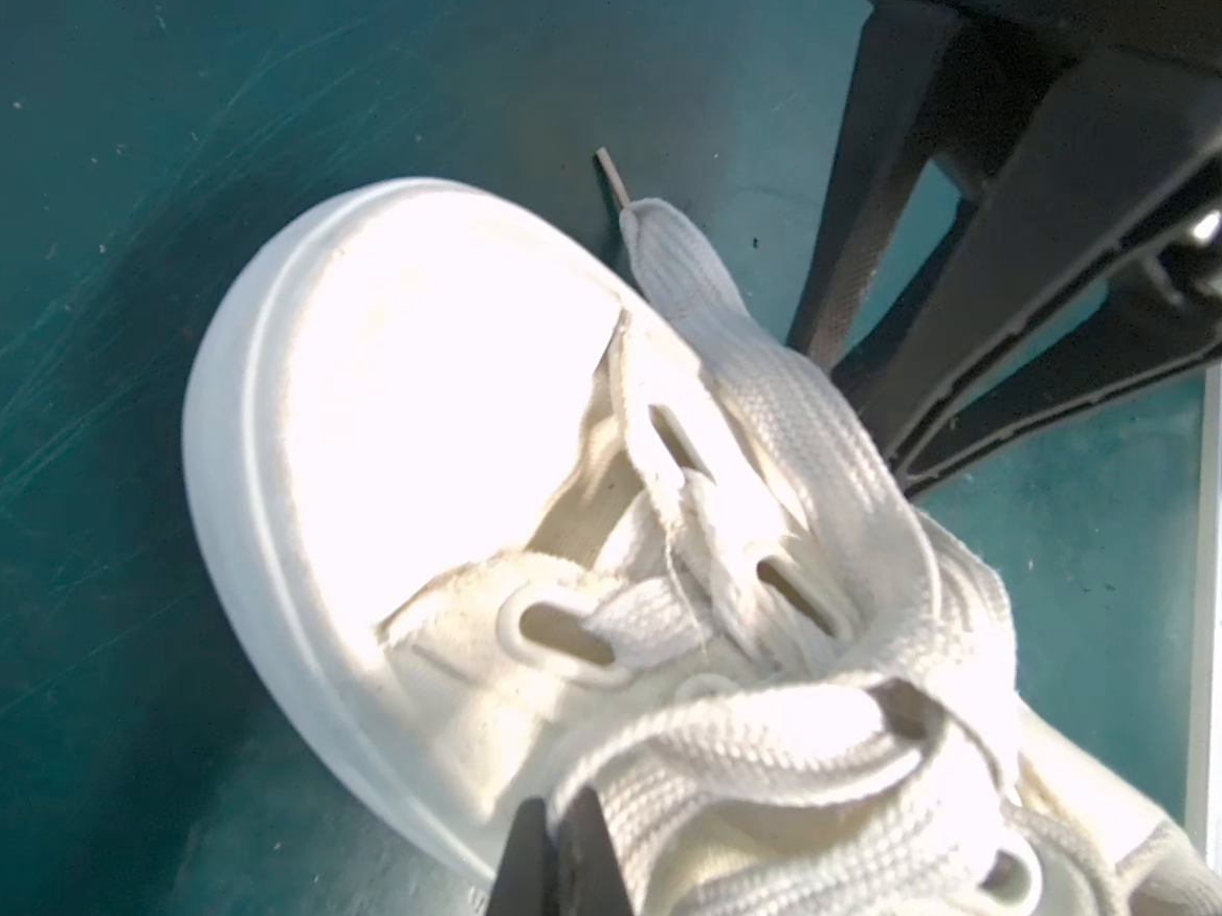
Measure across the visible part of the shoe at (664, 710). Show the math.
Physical size ≈ 9.0 cm
Endpoints: (471, 876), (906, 504)
Size in the image = √((906 − 471)² + (876 − 504)²) = 572 px
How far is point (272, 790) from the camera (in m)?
0.130
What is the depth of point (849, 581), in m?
0.117
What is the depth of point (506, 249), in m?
0.125
